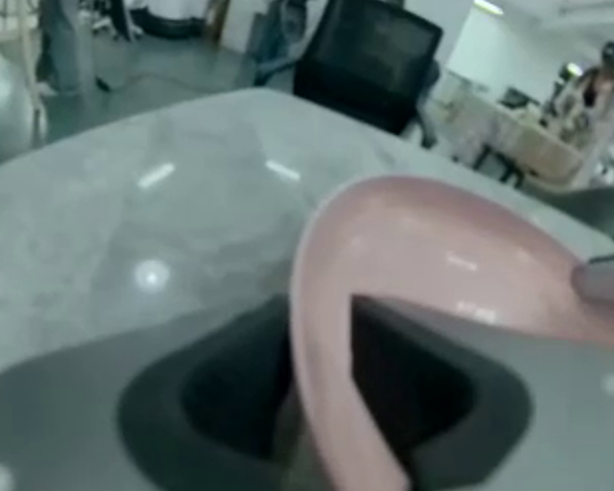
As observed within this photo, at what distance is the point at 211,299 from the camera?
140 mm

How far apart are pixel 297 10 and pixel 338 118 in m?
2.557

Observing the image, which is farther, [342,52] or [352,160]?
[342,52]

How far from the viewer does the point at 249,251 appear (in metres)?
0.166

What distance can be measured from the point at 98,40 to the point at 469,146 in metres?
3.405

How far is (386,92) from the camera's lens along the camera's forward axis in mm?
967

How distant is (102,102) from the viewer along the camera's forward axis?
1600 millimetres

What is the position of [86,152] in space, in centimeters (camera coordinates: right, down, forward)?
(-15.0, -5.3, 16.9)

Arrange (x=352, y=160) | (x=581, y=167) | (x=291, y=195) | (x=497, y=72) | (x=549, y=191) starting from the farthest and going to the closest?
(x=497, y=72)
(x=581, y=167)
(x=549, y=191)
(x=352, y=160)
(x=291, y=195)

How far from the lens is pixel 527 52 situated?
13.037ft

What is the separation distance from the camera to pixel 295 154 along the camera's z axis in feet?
0.833

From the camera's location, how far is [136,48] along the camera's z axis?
90.15 inches

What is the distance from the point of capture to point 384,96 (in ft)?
3.199

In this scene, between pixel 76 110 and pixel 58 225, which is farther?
pixel 76 110

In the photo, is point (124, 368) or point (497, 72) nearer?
point (124, 368)

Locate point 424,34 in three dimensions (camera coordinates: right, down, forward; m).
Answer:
(0.446, -0.758, 0.870)

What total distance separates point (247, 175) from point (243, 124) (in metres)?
0.084

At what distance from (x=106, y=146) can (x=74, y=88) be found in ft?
6.761

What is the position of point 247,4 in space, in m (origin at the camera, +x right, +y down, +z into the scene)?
(-0.796, -2.918, 2.868)

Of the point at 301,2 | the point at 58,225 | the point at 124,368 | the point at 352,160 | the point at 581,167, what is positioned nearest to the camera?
the point at 124,368

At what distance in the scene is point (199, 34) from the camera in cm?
302.0

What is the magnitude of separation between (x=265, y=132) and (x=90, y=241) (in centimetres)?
18.5

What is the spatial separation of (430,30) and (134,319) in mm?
1221
